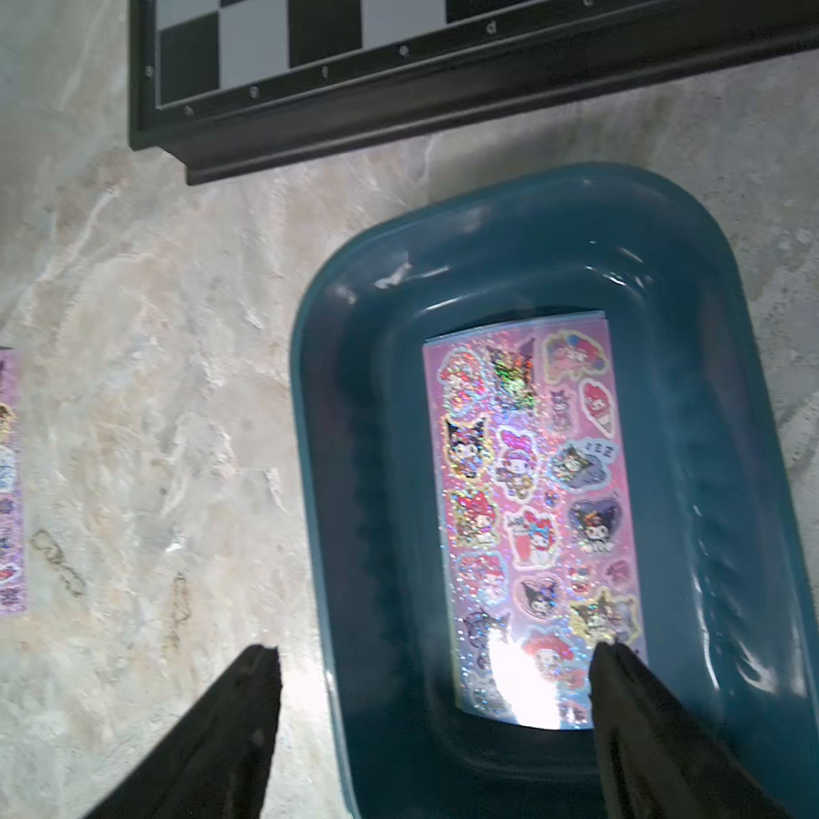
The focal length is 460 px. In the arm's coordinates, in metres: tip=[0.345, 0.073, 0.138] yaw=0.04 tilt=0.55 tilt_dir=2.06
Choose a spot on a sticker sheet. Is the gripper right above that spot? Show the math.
Sticker sheet: pixel (538, 510)
Where the gripper would land: (495, 530)
Offset right in the image: about 0.019 m
Offset up in the image: about 0.008 m
Image right, in the arm's axes = (cos(yaw), sin(yaw)) = (cos(0.04), sin(0.04)) = (0.999, 0.040)
Image up, in the arm's axes = (-sin(yaw), cos(yaw)) = (-0.040, 0.999)
Move = offset right * image right + offset up * image up = 0.019 * (0.999, 0.040) + 0.008 * (-0.040, 0.999) = (0.019, 0.009) m
Goal = tip + move = (0.345, 0.073) + (0.019, 0.009) = (0.364, 0.082) m
Length of the move = sqrt(0.019^2 + 0.009^2) = 0.021 m
Lined up (within 0.02 m)? 0.021 >= 0.02, so no
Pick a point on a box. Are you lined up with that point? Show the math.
Box: pixel (751, 497)
Where the gripper would land: (495, 530)
Offset right in the image: about 0.093 m
Offset up in the image: about 0.022 m
Image right, in the arm's axes = (cos(yaw), sin(yaw)) = (cos(0.04), sin(0.04)) = (0.999, 0.040)
Image up, in the arm's axes = (-sin(yaw), cos(yaw)) = (-0.040, 0.999)
Move = offset right * image right + offset up * image up = 0.093 * (0.999, 0.040) + 0.022 * (-0.040, 0.999) = (0.092, 0.026) m
Goal = tip + move = (0.345, 0.073) + (0.092, 0.026) = (0.437, 0.099) m
Length of the move = sqrt(0.092^2 + 0.026^2) = 0.096 m
Lined up (within 0.02 m)? 0.096 >= 0.02, so no
